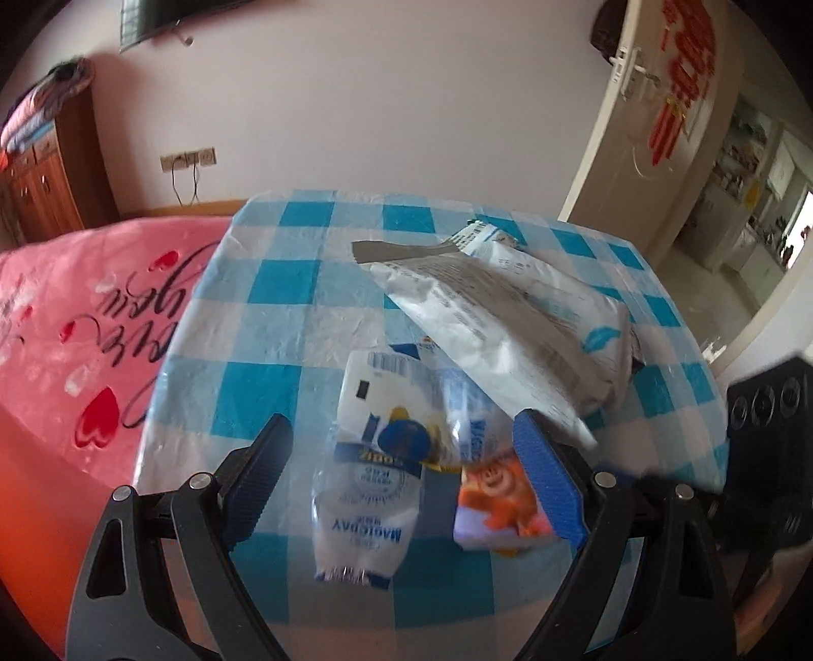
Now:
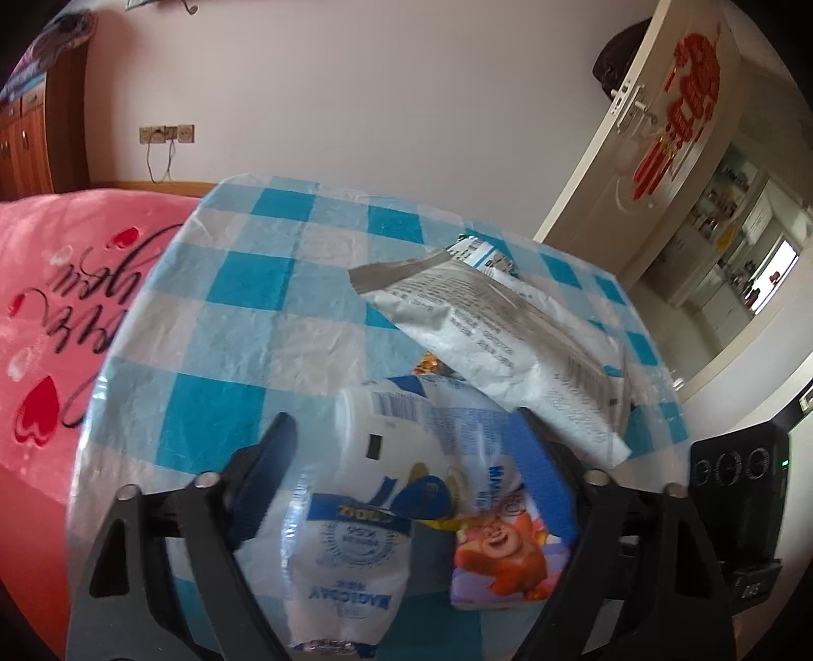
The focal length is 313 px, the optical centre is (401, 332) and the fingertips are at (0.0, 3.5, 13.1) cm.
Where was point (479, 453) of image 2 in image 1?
[463, 408]
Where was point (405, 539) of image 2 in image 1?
[416, 480]
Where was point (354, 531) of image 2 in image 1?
[371, 471]
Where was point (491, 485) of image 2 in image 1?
[472, 437]
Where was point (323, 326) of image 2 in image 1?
[348, 312]
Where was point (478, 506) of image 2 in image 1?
[461, 454]
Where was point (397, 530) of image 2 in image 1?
[408, 472]
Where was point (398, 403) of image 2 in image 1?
[388, 360]
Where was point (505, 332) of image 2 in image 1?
[480, 307]
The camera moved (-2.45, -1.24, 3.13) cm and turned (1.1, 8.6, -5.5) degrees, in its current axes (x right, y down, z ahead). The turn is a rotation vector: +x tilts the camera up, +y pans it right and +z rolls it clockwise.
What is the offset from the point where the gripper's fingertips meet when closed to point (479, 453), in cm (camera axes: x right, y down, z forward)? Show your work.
Same point in image 1: (463, 408)
Lens distortion: small
Corrected for the turn = (463, 408) rotated by (-1.1, -8.6, 5.5) degrees = (408, 416)
Disparity in x = 408 - 479 = -71 px
Pixels from centre = 408 - 401 = 7 px
Depth = (focal length · move right - pixels from centre · move ahead) / disparity = (313 · (-2.45) - 7 · 3.13) / (-71) = (-766.85 - 21.91) / (-71) = -788.76 / (-71) = 11.1 cm
Right of the camera ≈ 3.0 cm
Down from the camera ≈ 4.7 cm
Offset = (right, down, depth) - fingertips = (3.0, 4.7, 11.1) - (0.0, 3.5, 13.1) = (3.0, 1.2, -2.0) cm
Would the fingertips close on that exact spot? maybe
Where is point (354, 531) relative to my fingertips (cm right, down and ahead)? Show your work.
Same point in image 1: (371, 471)
Lens distortion: too large to triangulate
Depth by eye ≈ 11.1 cm
Right of the camera ≈ -2.0 cm
Down from the camera ≈ 8.4 cm
Offset = (right, down, depth) - fingertips = (-2.0, 8.4, 11.1) - (0.0, 3.5, 13.1) = (-2.0, 4.9, -2.0) cm
Would the fingertips close on that exact spot? no
